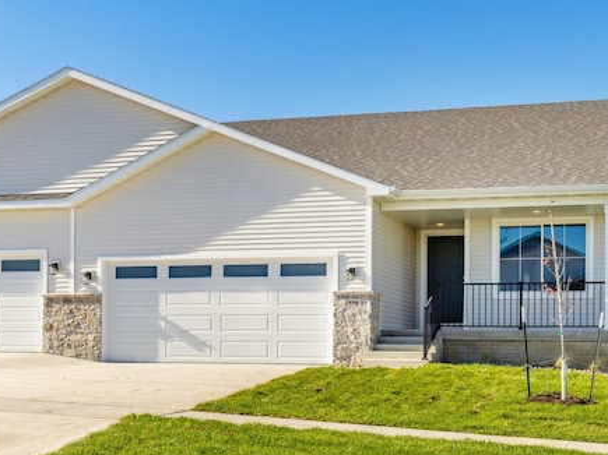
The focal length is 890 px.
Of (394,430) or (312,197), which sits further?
(312,197)

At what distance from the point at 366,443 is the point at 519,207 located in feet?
28.9

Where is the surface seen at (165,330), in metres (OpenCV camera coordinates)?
(-2.70, 2.01, 17.37)

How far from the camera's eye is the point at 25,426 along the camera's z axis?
9868 millimetres

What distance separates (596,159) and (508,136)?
2.50 meters

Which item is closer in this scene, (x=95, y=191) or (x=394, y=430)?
(x=394, y=430)

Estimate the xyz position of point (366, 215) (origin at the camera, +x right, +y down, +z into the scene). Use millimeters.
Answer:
(1160, -219, 16311)

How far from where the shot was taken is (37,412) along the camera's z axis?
10.8m

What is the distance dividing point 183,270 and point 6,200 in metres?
4.24

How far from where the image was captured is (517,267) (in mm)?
17367

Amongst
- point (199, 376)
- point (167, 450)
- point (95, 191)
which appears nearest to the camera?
point (167, 450)

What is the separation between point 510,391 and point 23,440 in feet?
21.0

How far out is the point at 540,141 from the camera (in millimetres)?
18587

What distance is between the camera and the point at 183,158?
57.6ft

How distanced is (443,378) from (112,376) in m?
5.49

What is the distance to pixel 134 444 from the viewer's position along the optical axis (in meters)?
8.64

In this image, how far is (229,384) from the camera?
44.0 ft

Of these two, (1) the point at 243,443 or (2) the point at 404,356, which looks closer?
(1) the point at 243,443

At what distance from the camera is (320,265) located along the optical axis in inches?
655

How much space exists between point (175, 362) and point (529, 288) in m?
7.03

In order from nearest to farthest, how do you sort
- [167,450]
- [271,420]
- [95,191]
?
[167,450] → [271,420] → [95,191]

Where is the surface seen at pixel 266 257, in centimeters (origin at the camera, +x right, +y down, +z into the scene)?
(-71, 57, 1681)

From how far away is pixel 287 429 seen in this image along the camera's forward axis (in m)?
9.57
